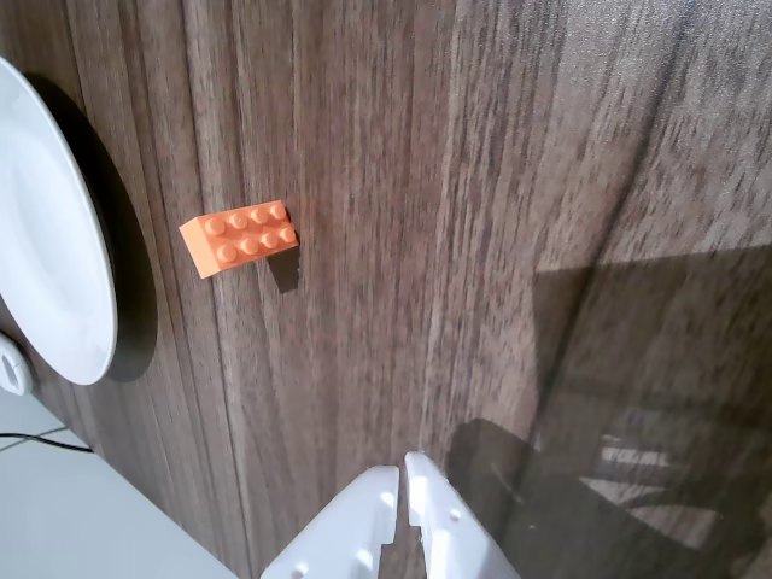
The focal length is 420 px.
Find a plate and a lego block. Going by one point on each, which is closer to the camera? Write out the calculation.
Plate: at (48, 241), depth ≈ 26.3 cm
Lego block: at (239, 237), depth ≈ 12.5 cm
Depths: 12.5 < 26.3
Answer: lego block
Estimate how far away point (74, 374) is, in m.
0.266
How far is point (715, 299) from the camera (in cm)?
8.3
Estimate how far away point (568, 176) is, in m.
0.092
